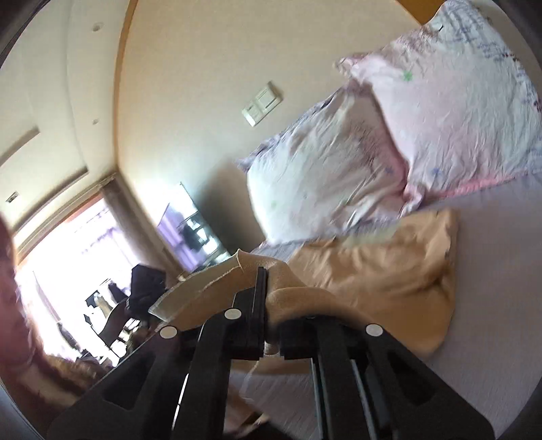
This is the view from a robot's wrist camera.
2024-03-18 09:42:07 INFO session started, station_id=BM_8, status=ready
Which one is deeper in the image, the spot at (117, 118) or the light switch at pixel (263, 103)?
the spot at (117, 118)

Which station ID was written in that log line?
BM_8

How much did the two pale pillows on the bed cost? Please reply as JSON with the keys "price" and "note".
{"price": null, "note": "The photo can't show what the pillows cost."}

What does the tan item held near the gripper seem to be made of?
It seems to be made of soft fabric.

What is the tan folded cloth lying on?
The tan cloth is lying on a bed with a greyish sheet.

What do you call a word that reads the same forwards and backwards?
A palindrome

